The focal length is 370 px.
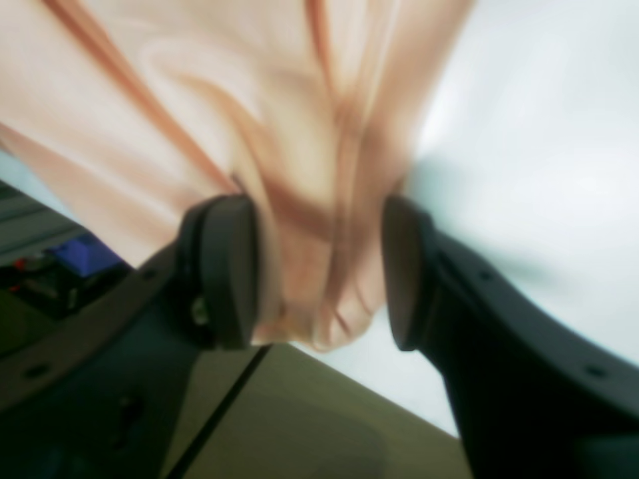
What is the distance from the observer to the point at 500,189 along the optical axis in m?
0.121

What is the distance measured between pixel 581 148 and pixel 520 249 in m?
0.036

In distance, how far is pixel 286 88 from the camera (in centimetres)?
11.2

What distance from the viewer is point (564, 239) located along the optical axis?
121 millimetres

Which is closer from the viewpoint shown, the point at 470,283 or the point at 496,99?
the point at 470,283

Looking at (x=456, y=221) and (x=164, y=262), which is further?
(x=456, y=221)

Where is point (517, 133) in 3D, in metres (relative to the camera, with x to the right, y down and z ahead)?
(0.062, -0.033, 0.113)

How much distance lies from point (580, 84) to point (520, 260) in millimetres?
58

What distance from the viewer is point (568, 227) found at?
11.9 cm

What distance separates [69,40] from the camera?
0.408 ft

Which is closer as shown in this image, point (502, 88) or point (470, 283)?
point (470, 283)

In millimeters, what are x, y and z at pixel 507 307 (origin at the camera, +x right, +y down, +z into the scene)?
(34, 12, 65)

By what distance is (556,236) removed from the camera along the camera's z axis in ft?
0.399

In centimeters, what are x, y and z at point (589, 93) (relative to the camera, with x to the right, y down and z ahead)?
(7.7, -4.2, 10.3)

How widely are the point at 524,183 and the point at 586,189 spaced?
0.018 meters

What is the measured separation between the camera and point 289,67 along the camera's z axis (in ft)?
0.374

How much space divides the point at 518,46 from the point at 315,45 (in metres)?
0.059

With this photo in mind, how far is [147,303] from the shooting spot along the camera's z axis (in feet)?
0.234

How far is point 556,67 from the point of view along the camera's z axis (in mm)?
103

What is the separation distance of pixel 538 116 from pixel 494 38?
0.027 metres

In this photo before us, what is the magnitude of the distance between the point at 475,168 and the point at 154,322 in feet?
0.346
